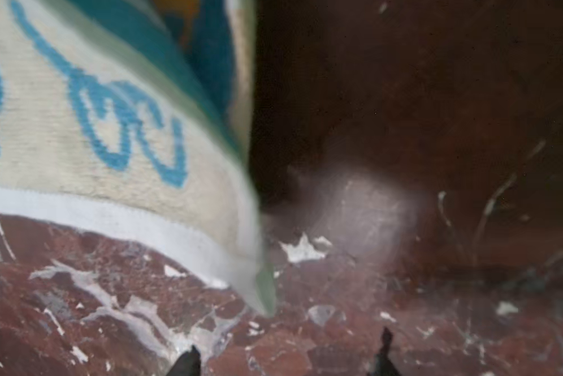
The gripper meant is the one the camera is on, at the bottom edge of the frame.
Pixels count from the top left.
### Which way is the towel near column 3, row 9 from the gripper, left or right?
Left

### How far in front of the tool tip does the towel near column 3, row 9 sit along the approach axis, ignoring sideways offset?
0.036 m

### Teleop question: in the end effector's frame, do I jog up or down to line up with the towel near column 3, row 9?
Up

